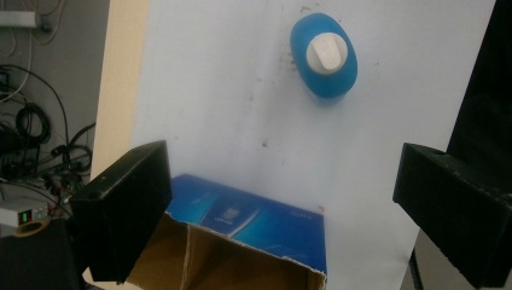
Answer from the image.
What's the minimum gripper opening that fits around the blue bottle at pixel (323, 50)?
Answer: Roughly 4.7 cm
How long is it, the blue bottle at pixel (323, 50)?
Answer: Roughly 8.1 cm
